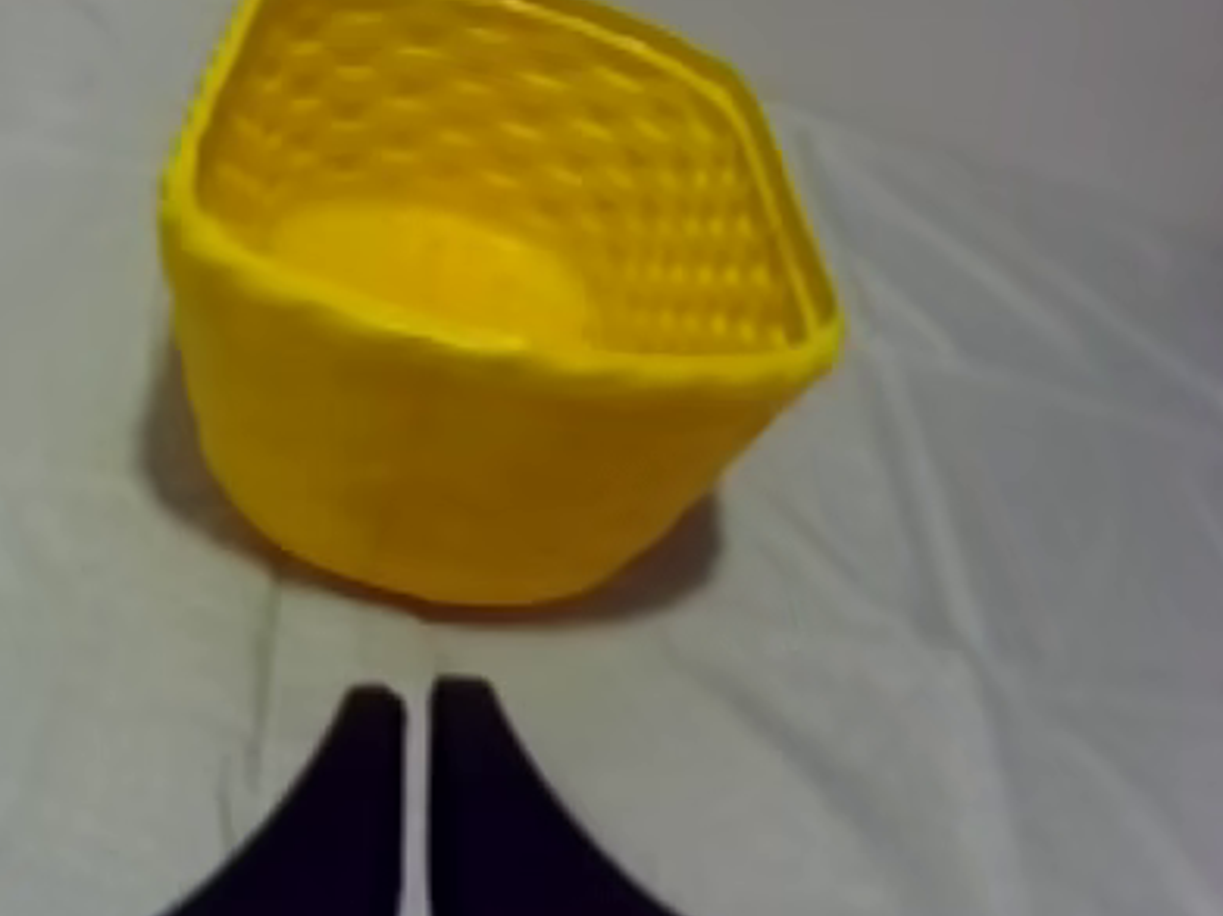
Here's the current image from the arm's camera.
Quick check: width of the basket in mm? Roughly is fine. Leave out the unit. -> 162
The basket — depth in mm? Roughly is fine. Leave out the unit. -> 288
